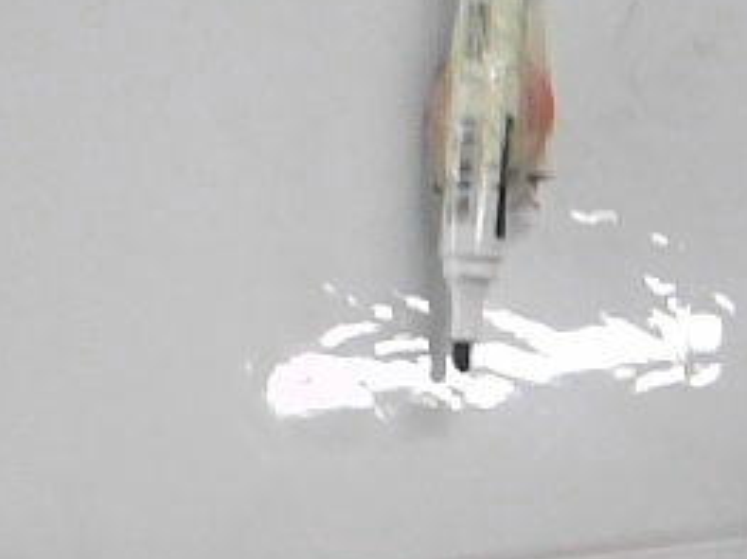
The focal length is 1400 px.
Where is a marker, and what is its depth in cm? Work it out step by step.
Pixel: (492, 100)
Endpoints: (437, 81), (550, 90)
Apparent span = √((550 − 437)² + (90 − 81)²) = 113 px
Actual span ≈ 2.7 cm
Depth = focal length × actual span / apparent span = 1400 × 2.7 / 113 = 33.5 cm
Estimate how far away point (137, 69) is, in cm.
33.9
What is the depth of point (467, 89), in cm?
32.1
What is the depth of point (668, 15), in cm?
34.5
